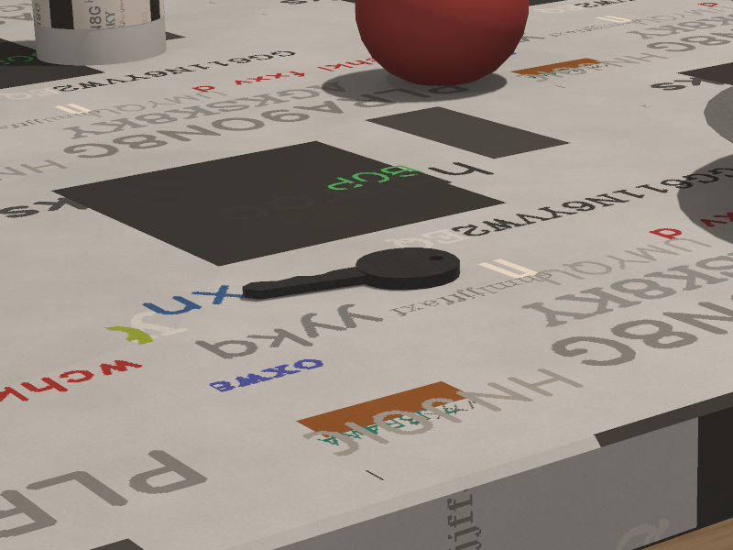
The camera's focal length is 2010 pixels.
Operator: Estimate the camera's range to the key located at (371, 273). No need to be exact. Tell me briefly.
Robot: Roughly 52 cm from the viewpoint.
Operator: Estimate the camera's range to the spot at (272, 76). No need to be exact. Tell me briefly.
Robot: Roughly 79 cm from the viewpoint.
Operator: Estimate the camera's range to the spot at (519, 5). No need to be exact. Tell me briefly.
Robot: Roughly 74 cm from the viewpoint.
Operator: Estimate the camera's range to the spot at (113, 53). No need to be exact. Tell me briefly.
Robot: Roughly 82 cm from the viewpoint.
Operator: Estimate the camera's range to the spot at (490, 37). No need to be exact. Tell me briefly.
Robot: Roughly 73 cm from the viewpoint.
